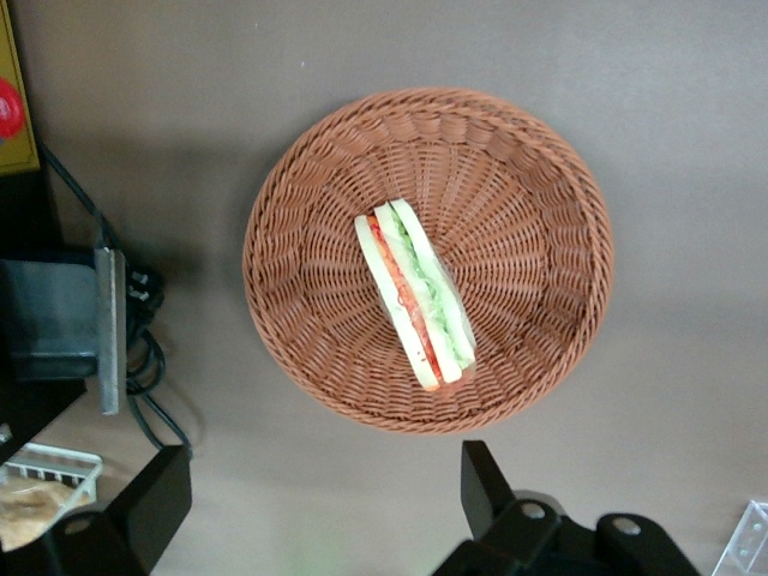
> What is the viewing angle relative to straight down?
22 deg
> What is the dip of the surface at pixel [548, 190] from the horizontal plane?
62 deg
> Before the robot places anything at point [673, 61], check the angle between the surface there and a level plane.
0 deg
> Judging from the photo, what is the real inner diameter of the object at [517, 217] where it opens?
27 centimetres
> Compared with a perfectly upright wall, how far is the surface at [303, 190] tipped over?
27 deg
